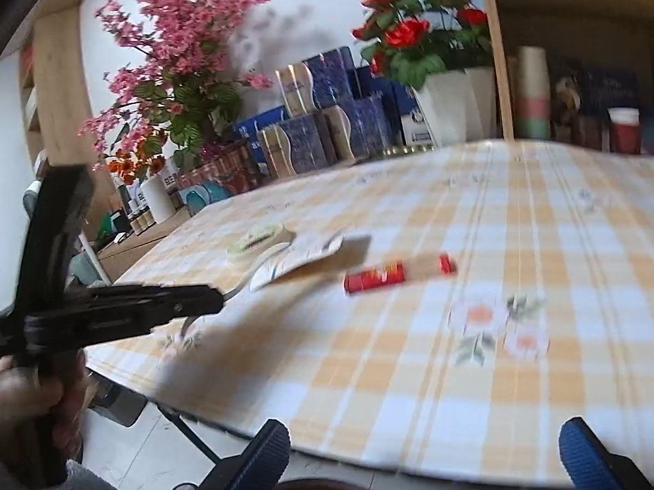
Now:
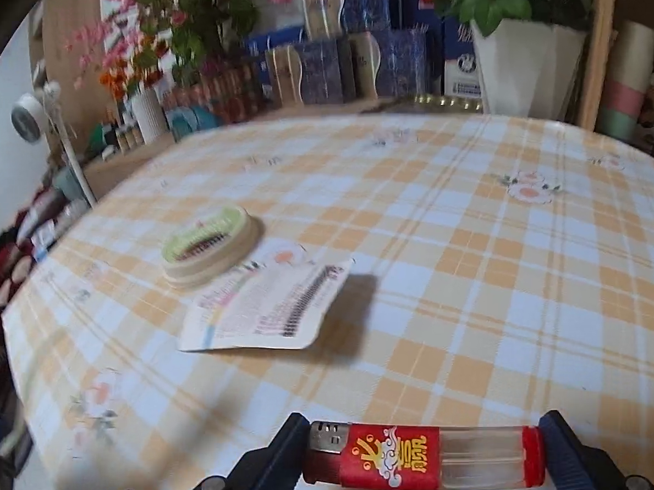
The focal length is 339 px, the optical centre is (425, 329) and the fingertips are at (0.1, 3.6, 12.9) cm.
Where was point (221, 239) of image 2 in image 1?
[268, 237]
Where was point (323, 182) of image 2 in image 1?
[327, 206]
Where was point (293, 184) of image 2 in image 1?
[307, 212]
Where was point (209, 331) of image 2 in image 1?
[273, 268]
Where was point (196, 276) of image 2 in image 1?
[255, 256]
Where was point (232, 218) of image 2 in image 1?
[273, 229]
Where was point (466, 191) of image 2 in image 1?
[421, 192]
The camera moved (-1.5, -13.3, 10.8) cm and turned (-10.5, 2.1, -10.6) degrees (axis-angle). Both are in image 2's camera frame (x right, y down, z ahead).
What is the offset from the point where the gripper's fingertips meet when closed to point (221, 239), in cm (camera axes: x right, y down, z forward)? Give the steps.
Same point in image 1: (268, 237)
Lens distortion: too large to triangulate
Depth ≈ 20.3 cm
Right of the camera ≈ -14.5 cm
Down from the camera ≈ -6.3 cm
Offset = (right, down, depth) − fingertips = (-14.5, -6.3, 20.3) − (0.1, 3.6, 12.9) = (-14.6, -9.9, 7.4) cm
Is that point where the fingertips would close? no
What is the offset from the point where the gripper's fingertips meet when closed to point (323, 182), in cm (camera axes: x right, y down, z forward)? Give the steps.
Same point in image 1: (327, 206)
Lens distortion: large, but it has little effect on this depth
Corrected for the turn = (327, 206) rotated by (10.5, -2.1, 10.6) degrees = (336, 109)
Disparity in y = 109 − 182 = -73 px
Pixels from centre = 109 − 329 = -220 px
Depth = (focal length × move down − pixels from centre × move ahead) ÷ disparity = (339 × (-13.3) − (-220) × 10.8) ÷ (-73) = (-4508.7 − (-2376)) ÷ (-73) = -2132.7 ÷ (-73) = 29.2 cm
Right of the camera ≈ -9.8 cm
Down from the camera ≈ -14.1 cm
Offset = (right, down, depth) − fingertips = (-9.8, -14.1, 29.2) − (0.1, 3.6, 12.9) = (-9.9, -17.7, 16.3) cm
Is that point where the fingertips would close? no
